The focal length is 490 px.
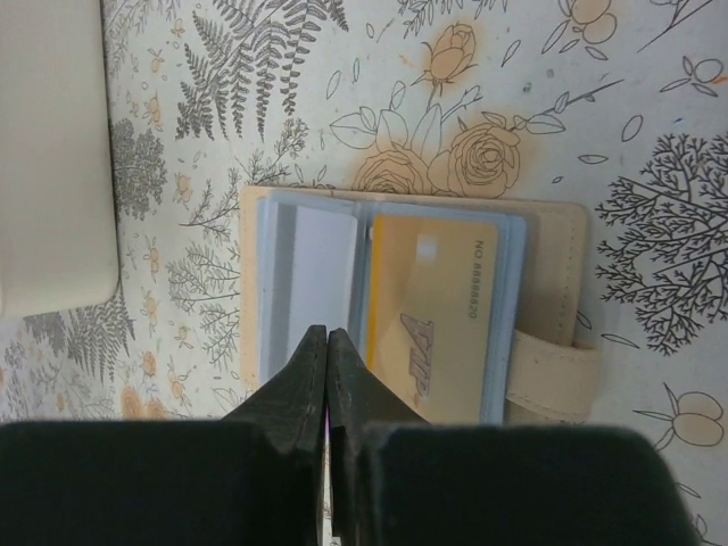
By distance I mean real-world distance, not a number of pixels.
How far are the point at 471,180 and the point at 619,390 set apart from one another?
0.080 meters

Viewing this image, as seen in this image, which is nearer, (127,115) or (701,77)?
(701,77)

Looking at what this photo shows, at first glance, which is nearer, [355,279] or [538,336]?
[538,336]

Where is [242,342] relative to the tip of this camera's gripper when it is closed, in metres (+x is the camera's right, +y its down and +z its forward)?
(-0.055, 0.018, 0.115)

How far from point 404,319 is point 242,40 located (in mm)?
165

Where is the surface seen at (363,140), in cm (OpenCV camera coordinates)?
(-0.1, -5.4, 20.0)

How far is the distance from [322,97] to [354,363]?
0.141m

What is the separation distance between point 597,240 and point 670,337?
33 mm

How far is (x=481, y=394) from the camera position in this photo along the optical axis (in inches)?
6.41

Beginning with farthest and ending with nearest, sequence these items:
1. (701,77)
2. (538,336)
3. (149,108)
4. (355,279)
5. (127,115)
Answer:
(127,115)
(149,108)
(355,279)
(538,336)
(701,77)

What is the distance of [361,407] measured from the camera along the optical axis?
85 mm

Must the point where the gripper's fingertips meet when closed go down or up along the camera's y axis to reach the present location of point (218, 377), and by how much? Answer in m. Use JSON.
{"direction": "down", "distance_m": 0.041}

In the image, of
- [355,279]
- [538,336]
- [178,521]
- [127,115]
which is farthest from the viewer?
[127,115]

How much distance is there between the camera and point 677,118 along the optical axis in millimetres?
134

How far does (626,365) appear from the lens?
146mm

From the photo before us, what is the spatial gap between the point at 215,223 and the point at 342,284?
0.108 metres

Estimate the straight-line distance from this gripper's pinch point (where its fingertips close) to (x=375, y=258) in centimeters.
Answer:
5.0

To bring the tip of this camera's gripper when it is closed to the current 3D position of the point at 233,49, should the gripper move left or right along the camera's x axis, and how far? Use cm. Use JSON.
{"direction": "left", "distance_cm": 5.6}

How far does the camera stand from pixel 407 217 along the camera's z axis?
0.580ft

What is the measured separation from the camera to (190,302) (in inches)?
11.71

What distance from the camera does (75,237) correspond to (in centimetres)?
32.5

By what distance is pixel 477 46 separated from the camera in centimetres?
16.6

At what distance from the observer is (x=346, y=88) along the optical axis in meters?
0.203

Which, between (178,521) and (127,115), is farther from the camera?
(127,115)

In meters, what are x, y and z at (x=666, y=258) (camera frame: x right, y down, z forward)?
(0.081, -0.004, 0.138)

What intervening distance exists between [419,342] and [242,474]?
146mm

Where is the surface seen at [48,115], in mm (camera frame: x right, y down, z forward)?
(-208, -104, 308)
